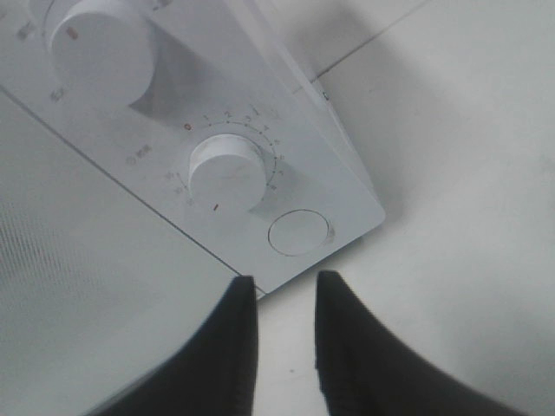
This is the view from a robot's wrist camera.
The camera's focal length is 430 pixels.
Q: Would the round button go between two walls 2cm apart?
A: No
